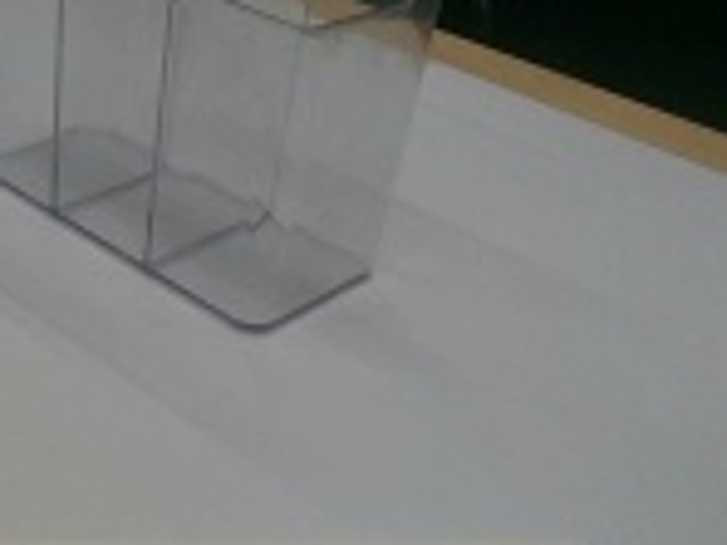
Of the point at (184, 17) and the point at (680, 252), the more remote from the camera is the point at (680, 252).
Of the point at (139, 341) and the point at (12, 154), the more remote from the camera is the point at (12, 154).
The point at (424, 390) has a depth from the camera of 292 mm.
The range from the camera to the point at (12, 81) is 319 mm.
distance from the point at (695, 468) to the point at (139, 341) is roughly 142 mm
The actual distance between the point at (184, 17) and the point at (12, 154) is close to 96 mm.
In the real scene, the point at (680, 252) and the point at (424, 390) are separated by 139 mm, point to point.
